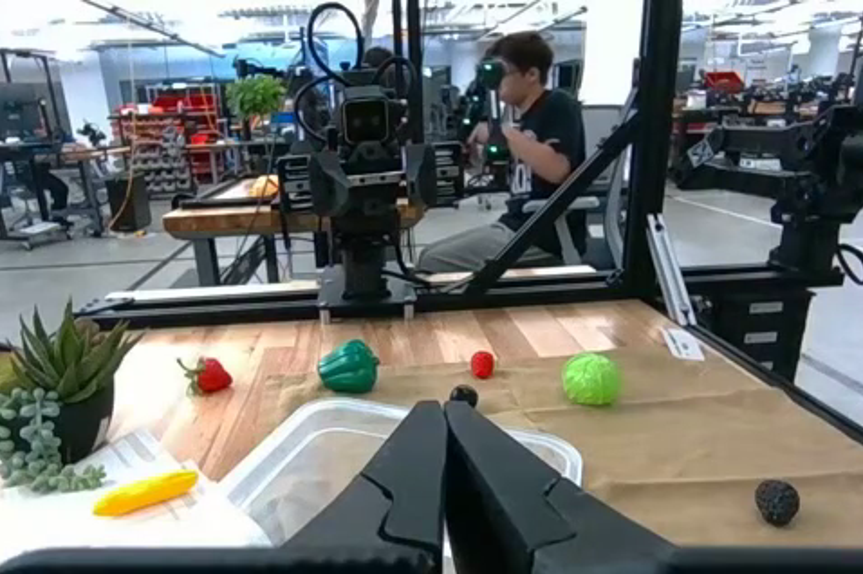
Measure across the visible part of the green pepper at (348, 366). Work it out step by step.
True size: about 5.4 cm
Endpoints: (318, 366), (376, 366)
Size in pixels = 376 - 318 = 58 px
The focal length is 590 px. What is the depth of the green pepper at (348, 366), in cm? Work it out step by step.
Depth = focal length * true size / size in pixels = 590 * 5.4 / 58 = 54.9 cm
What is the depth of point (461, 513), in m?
0.09
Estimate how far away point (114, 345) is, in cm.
45.6
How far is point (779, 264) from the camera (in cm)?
82.2
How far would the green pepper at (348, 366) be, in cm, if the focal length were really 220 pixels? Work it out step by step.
Depth = focal length * true size / size in pixels = 220 * 5.4 / 58 = 20.5 cm
